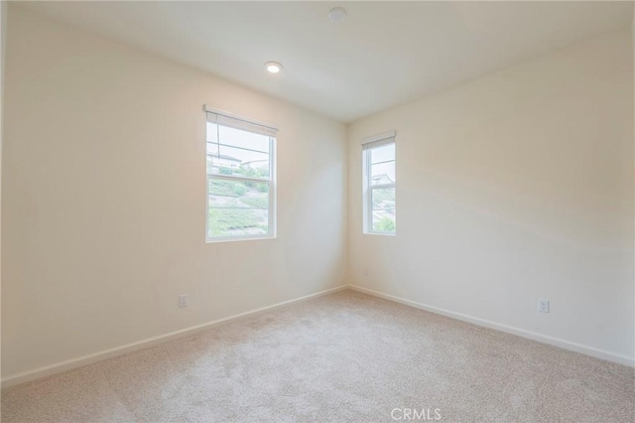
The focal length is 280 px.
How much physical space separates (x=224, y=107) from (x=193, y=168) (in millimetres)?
726

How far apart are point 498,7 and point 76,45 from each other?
3.08m

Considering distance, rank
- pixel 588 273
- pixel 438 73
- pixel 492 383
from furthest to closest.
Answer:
pixel 438 73
pixel 588 273
pixel 492 383

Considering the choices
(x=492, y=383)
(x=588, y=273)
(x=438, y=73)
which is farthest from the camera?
(x=438, y=73)

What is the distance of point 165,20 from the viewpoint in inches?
80.6

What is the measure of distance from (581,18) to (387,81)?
59.2 inches

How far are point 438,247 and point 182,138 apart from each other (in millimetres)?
2931

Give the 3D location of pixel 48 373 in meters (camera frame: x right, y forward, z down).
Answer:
(-1.91, 1.97, 1.15)

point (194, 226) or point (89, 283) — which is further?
point (194, 226)

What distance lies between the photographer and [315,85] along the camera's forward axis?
9.93 feet

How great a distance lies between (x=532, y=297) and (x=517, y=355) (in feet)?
1.95

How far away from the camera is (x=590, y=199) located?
7.34 feet

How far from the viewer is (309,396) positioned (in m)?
1.75

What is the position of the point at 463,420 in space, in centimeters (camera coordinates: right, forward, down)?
(81, 154, 116)

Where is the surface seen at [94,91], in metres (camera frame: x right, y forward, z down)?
(-1.74, 2.16, -0.93)

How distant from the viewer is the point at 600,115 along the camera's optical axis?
7.20 feet

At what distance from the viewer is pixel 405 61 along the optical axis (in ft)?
8.38

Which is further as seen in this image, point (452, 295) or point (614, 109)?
point (452, 295)

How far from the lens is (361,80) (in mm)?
2924

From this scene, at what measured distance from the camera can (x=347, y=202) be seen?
13.9ft

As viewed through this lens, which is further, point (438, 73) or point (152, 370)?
point (438, 73)

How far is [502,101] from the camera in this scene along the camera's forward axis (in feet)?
8.87

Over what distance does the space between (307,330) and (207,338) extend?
3.04 ft
